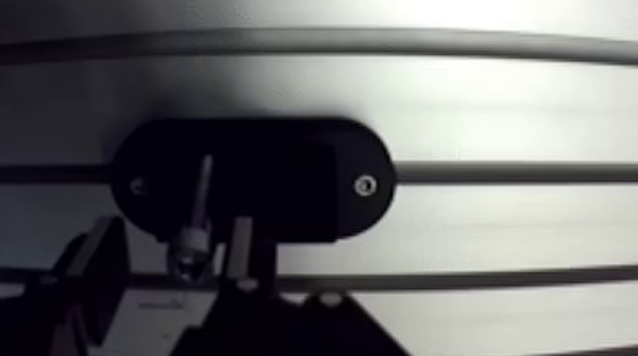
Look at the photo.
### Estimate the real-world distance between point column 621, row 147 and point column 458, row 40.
Roughly 8.2 cm.

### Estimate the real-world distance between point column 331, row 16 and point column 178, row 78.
Roughly 5.8 cm.

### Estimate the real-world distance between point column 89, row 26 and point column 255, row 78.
Roughly 6.2 cm.

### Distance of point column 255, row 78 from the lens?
Roughly 20.8 cm.

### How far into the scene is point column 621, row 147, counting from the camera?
Roughly 22.2 cm.

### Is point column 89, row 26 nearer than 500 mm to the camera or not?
Yep.

